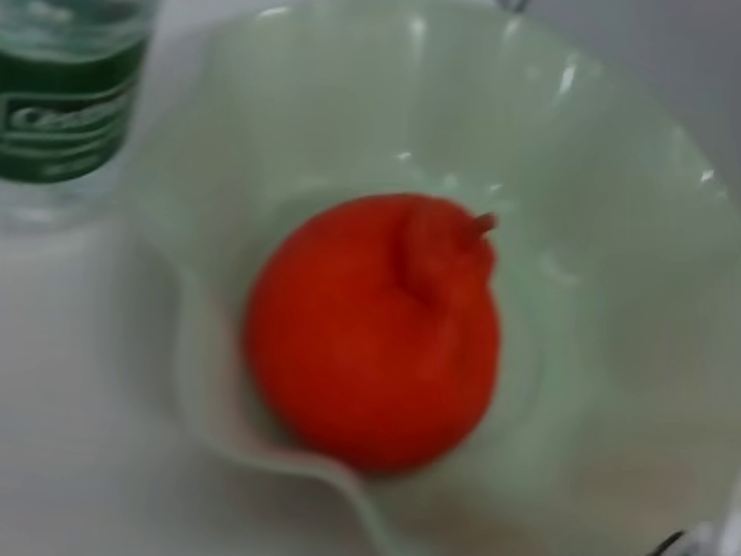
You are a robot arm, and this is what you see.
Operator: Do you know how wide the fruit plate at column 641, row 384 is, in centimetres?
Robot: Around 20.0 cm, I'd say.
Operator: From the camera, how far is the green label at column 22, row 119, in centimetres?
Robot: Roughly 30.5 cm from the viewpoint.
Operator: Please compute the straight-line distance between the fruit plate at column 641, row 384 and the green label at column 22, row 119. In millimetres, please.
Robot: Best guess: 214 mm.
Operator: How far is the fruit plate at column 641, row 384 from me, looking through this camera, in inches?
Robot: I'd say 15.0 in.
